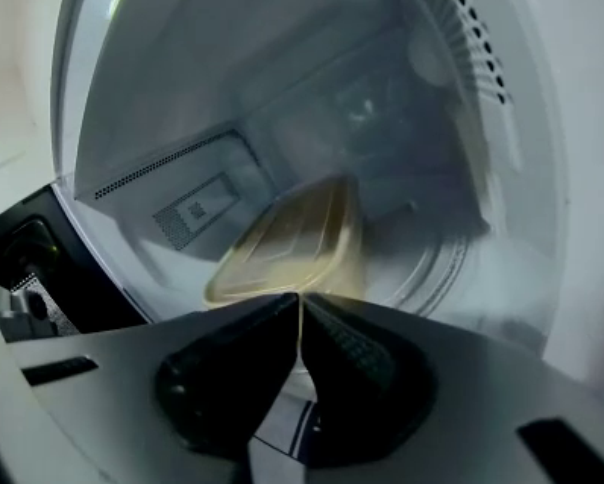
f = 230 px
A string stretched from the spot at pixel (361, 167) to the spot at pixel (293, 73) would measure 15cm.
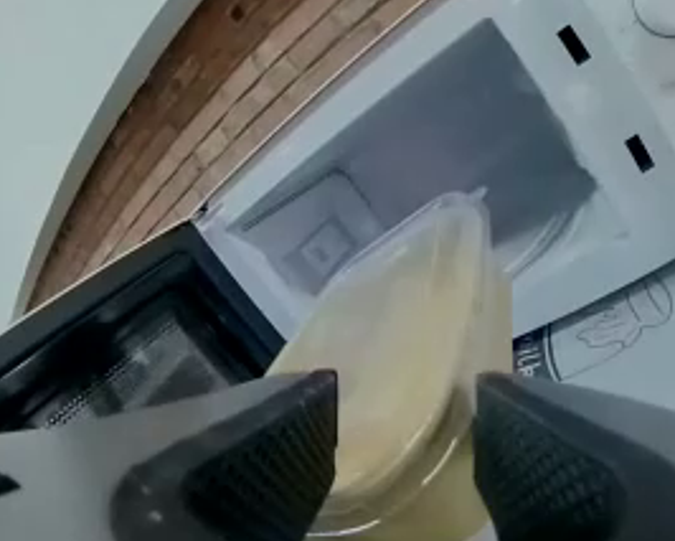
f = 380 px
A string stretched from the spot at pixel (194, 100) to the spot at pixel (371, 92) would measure 77cm.
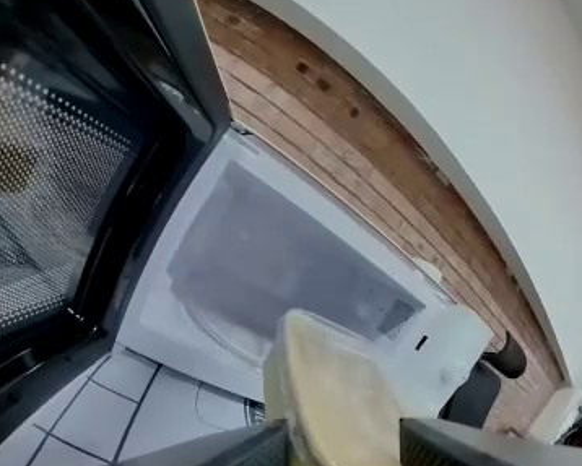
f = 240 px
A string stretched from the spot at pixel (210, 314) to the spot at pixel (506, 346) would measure 109cm.
